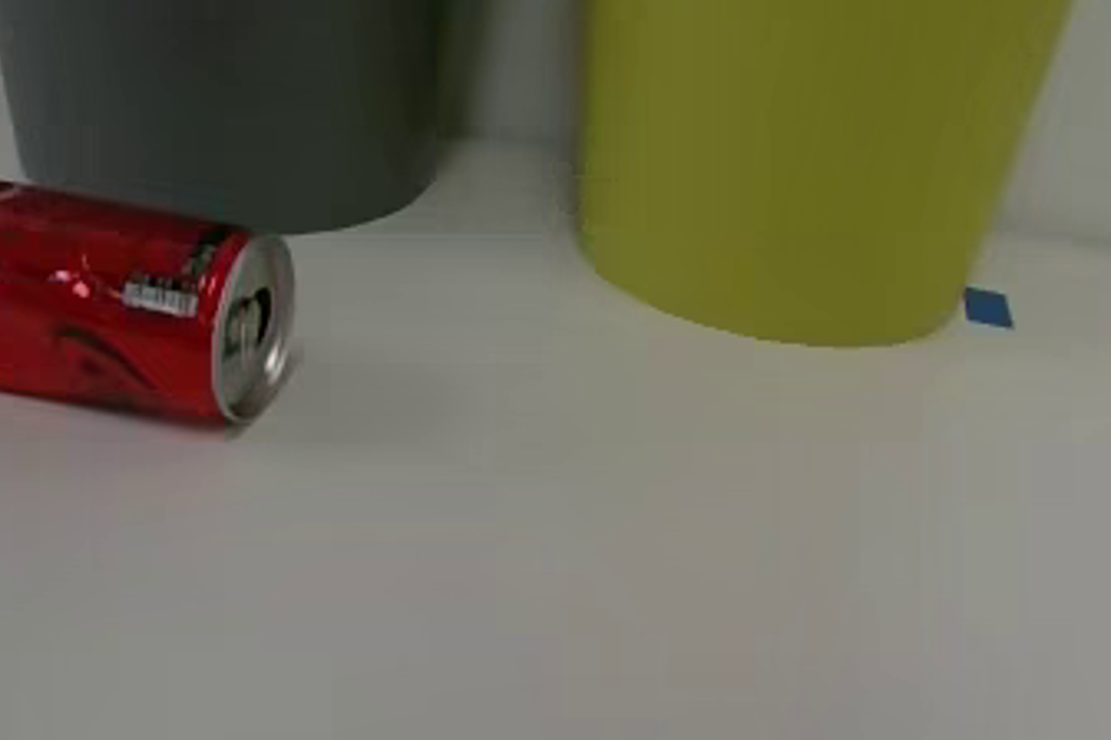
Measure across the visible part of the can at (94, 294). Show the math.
Real size: about 5.4 cm
Endpoints: (76, 403), (110, 204)
Apparent size = sqrt((110 - 76)^2 + (403 - 204)^2) = 202 px
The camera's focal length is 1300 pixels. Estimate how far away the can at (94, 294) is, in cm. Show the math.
Distance from the camera = focal length * real size / apparent size = 1300 * 5.4 / 202 = 34.8 cm
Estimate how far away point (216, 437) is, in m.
0.351
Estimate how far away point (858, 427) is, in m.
0.417
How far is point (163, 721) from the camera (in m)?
0.256
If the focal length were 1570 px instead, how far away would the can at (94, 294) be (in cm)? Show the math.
Distance from the camera = focal length * real size / apparent size = 1570 * 5.4 / 202 = 42.0 cm
